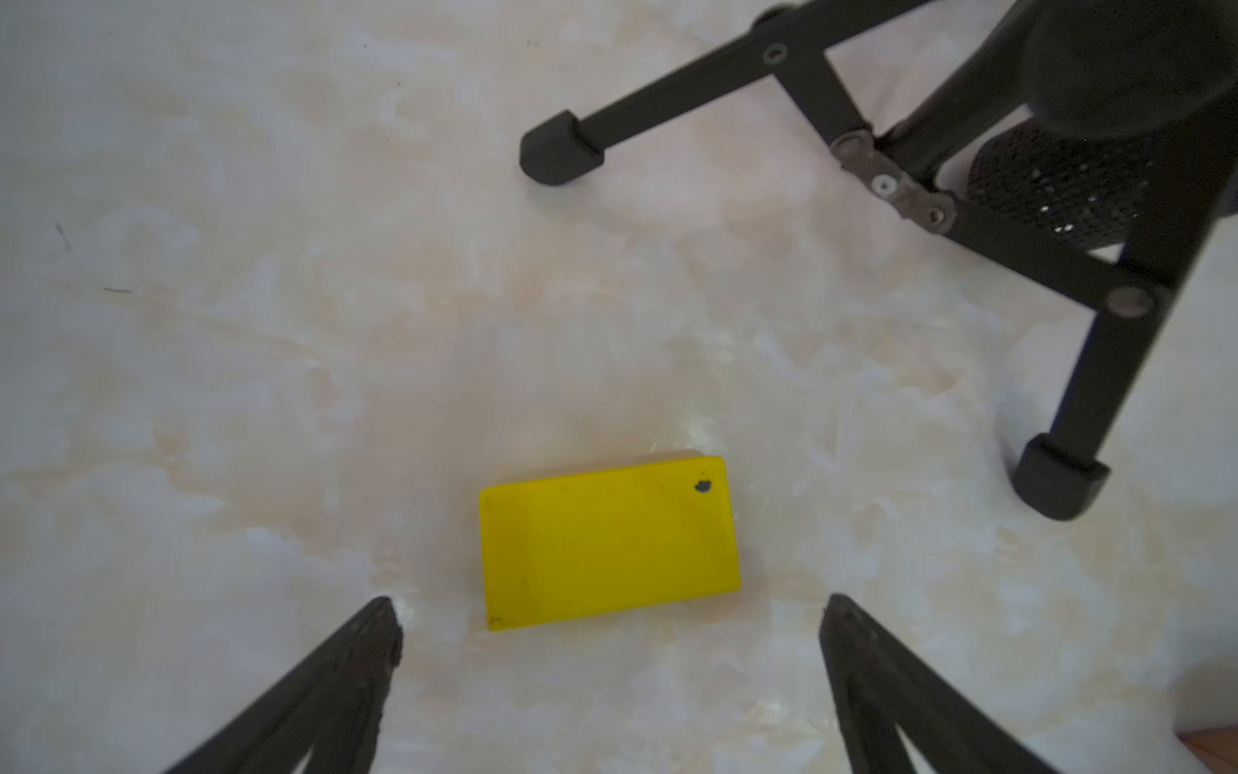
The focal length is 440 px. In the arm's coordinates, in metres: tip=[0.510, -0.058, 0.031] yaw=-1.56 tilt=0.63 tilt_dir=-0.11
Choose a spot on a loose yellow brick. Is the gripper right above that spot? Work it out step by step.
Loose yellow brick: at (610, 543)
Where the gripper would land: (611, 613)
Offset right in the image: about -0.001 m
Offset up in the image: about 0.015 m
Image right, in the arm's axes = (cos(yaw), sin(yaw)) = (cos(-1.56), sin(-1.56)) = (0.011, -1.000)
Image up, in the arm's axes = (-sin(yaw), cos(yaw)) = (1.000, 0.011)
Move = offset right * image right + offset up * image up = -0.001 * (0.011, -1.000) + 0.015 * (1.000, 0.011) = (0.015, 0.001) m
Goal = tip + move = (0.510, -0.058) + (0.015, 0.001) = (0.525, -0.057) m
Length of the move = sqrt(0.015^2 + 0.001^2) = 0.015 m
Lined up (within 0.02 m)? 0.015 < 0.02, so yes
